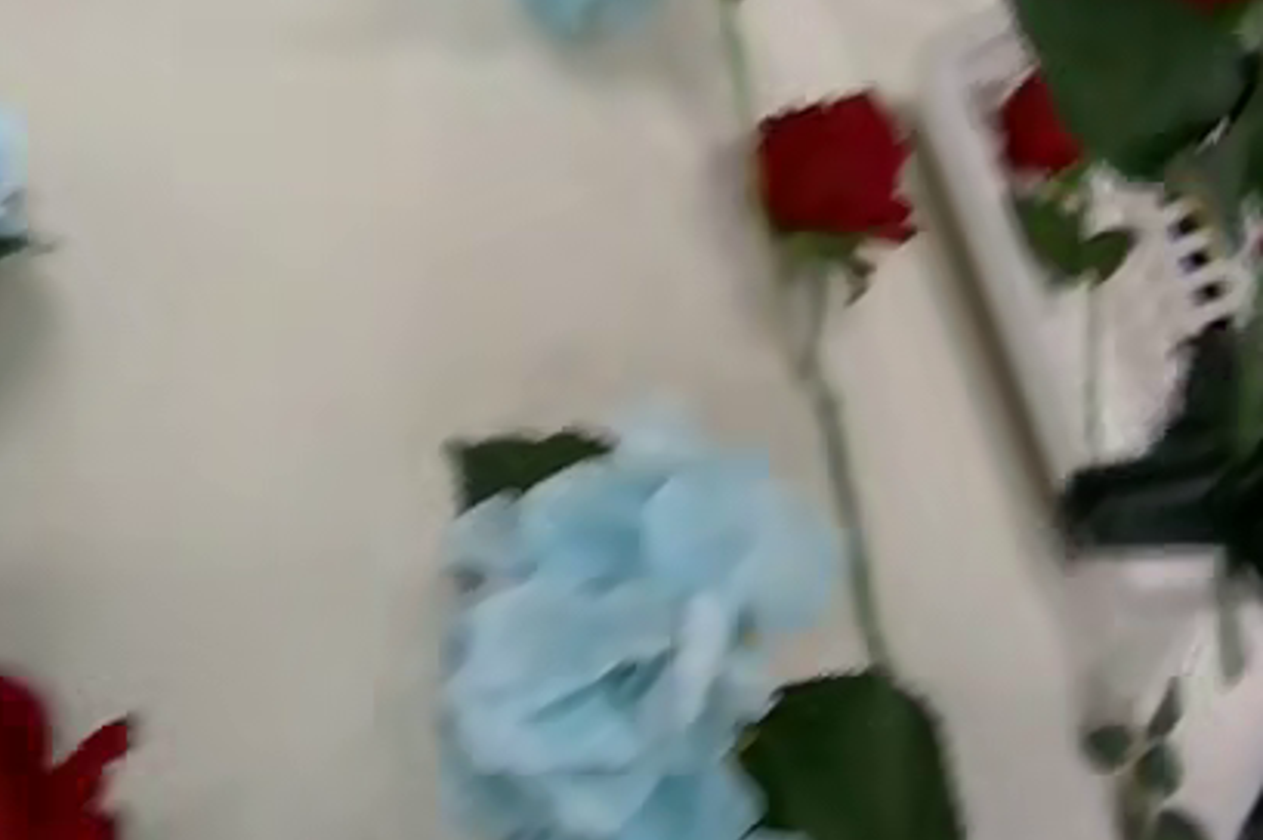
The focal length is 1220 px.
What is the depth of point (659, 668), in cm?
34.5
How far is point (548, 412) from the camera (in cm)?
44.1
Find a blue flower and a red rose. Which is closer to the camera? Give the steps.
Blue flower: at (600, 671), depth ≈ 34.2 cm
Red rose: at (838, 165), depth ≈ 54.7 cm
Depths: 34.2 < 54.7
Closer: blue flower
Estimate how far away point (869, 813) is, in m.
0.36
